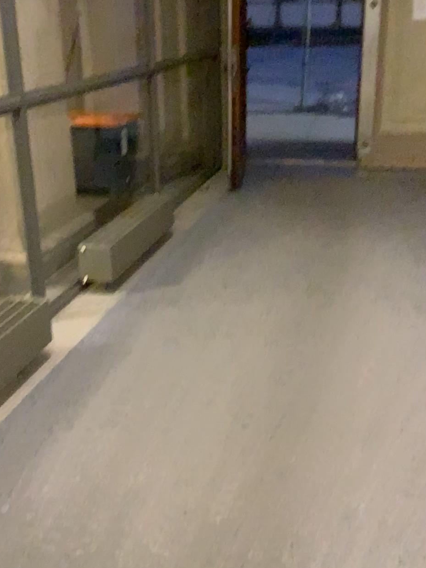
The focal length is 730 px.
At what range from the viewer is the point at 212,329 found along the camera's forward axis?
11.3 ft

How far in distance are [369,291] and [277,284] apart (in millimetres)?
489

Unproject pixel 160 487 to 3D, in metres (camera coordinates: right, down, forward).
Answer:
(-0.17, 0.66, 2.38)

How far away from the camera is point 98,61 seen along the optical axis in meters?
4.77

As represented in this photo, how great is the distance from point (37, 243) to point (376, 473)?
2.17 m

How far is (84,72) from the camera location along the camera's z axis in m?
4.69

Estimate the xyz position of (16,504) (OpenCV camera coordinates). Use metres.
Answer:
(-0.62, 0.70, 2.31)

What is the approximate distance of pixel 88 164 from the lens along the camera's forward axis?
15.7 feet

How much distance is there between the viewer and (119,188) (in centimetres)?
491

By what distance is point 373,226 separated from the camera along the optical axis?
483 centimetres

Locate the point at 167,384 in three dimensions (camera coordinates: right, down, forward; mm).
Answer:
(-187, 409, 2986)

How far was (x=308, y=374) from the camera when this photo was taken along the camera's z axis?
3064mm

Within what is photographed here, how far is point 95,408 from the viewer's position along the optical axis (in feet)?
9.24

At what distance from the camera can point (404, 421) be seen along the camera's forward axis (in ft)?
8.93

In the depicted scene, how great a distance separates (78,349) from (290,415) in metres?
1.05
